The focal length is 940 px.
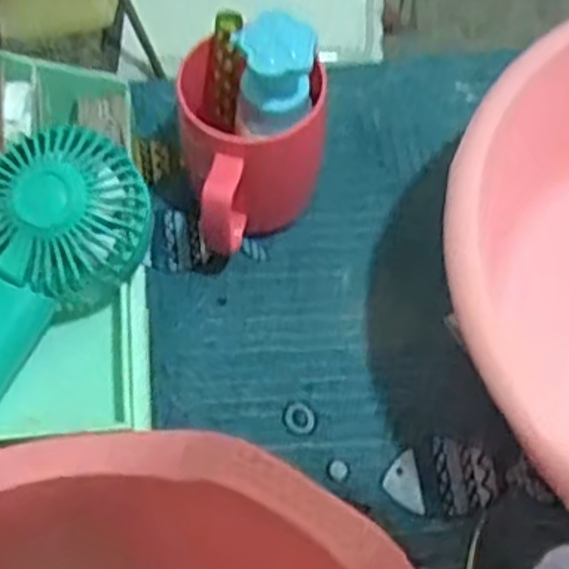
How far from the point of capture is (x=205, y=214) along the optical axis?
50.4 centimetres

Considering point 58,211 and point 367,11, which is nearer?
point 58,211

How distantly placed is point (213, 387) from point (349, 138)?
0.193 m

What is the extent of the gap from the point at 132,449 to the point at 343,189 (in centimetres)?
25.6

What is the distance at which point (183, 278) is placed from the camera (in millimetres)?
563

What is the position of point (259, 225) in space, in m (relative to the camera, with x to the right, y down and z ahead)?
(-0.015, -0.036, 0.572)

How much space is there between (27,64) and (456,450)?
32.8cm

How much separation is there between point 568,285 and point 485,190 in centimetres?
11.3

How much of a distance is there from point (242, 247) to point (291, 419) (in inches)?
4.53

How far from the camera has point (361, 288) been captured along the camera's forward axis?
56.1 cm

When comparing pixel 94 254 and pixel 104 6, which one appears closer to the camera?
pixel 94 254

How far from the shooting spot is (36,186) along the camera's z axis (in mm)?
398

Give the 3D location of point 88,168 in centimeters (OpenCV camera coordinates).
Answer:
(-8.8, -5.2, 41.8)

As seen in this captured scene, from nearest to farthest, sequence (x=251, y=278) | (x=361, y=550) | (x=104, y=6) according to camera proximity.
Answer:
(x=361, y=550), (x=251, y=278), (x=104, y=6)

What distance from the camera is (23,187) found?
15.76 inches

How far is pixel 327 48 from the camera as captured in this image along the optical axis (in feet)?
2.358

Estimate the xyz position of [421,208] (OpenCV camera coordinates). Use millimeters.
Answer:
(84, -47, 580)

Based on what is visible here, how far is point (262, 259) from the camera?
57.0cm

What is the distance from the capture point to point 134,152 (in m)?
0.591

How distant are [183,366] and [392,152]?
0.198m

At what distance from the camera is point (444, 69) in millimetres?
618

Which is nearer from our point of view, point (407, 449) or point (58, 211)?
point (58, 211)

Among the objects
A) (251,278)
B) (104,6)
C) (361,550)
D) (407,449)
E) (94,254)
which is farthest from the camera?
(104,6)
